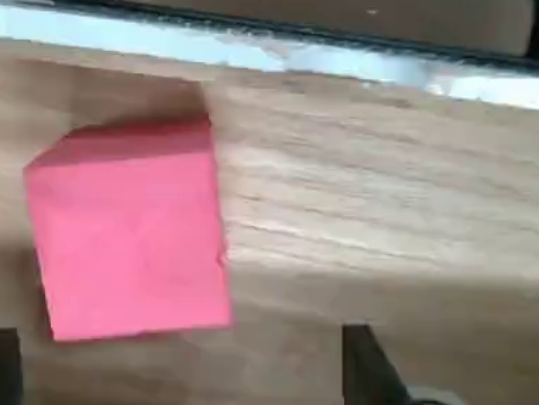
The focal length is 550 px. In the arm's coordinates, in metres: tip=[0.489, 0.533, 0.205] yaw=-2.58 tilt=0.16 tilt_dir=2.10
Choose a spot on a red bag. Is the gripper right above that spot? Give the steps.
Red bag: at (134, 229)
Where the gripper would land: (189, 302)
Gap right in the image: about -0.016 m
Gap up in the image: about 0.024 m
Image right, in the arm's axes = (cos(yaw), sin(yaw)) = (cos(-2.58), sin(-2.58)) = (-0.846, -0.533)
Image up, in the arm's axes = (-sin(yaw), cos(yaw)) = (0.533, -0.846)
Move = gap right * image right + gap up * image up = -0.016 * (-0.846, -0.533) + 0.024 * (0.533, -0.846) = (0.026, -0.012) m
Goal = tip + move = (0.489, 0.533) + (0.026, -0.012) = (0.515, 0.521) m
Distance to move = sqrt(0.026^2 + (-0.012)^2) = 0.029 m
Lined up (within 0.02 m)? 0.029 >= 0.02, so no
